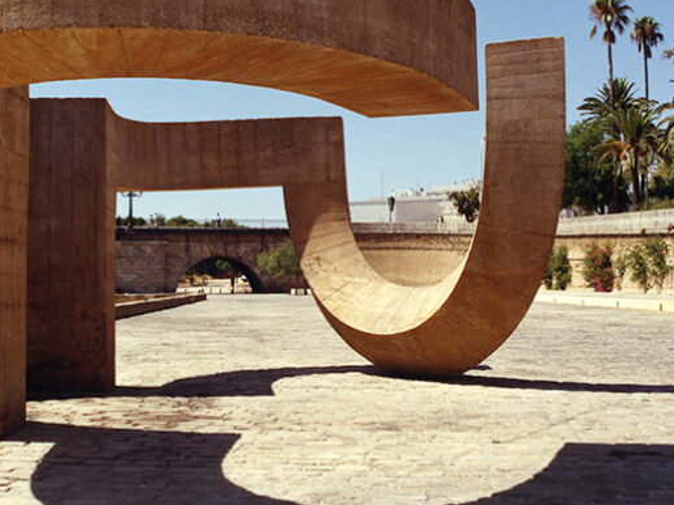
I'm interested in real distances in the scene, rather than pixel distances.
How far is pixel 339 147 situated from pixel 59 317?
5.42 m

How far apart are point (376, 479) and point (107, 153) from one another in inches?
242

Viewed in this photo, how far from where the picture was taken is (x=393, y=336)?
11482mm

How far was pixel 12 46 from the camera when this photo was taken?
436cm

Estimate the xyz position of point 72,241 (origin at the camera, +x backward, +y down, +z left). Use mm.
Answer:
(-10407, -140, 3488)

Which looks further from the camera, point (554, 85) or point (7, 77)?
point (554, 85)

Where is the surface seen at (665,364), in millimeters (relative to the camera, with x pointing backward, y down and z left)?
(-14010, 1768, -5203)

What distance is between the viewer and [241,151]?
43.0 feet

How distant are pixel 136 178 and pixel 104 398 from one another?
3967 mm

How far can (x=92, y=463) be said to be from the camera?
6.65 meters

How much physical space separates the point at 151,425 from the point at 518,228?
4785 millimetres

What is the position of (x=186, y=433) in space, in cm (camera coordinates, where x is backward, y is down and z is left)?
(-798, 178, 149)

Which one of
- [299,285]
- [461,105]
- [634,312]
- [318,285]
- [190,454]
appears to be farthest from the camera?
[299,285]

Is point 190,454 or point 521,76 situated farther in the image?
point 521,76

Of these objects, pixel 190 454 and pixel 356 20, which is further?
pixel 190 454

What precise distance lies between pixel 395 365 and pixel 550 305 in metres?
23.6

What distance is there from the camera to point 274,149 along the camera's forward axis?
1324 cm

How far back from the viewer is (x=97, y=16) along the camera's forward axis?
4.14m

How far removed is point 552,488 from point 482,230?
4.12 m

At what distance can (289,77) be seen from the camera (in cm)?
530

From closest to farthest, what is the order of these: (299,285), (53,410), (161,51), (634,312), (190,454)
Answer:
(161,51), (190,454), (53,410), (634,312), (299,285)

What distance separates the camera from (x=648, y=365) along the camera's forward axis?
1387 centimetres

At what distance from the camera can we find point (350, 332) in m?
12.2
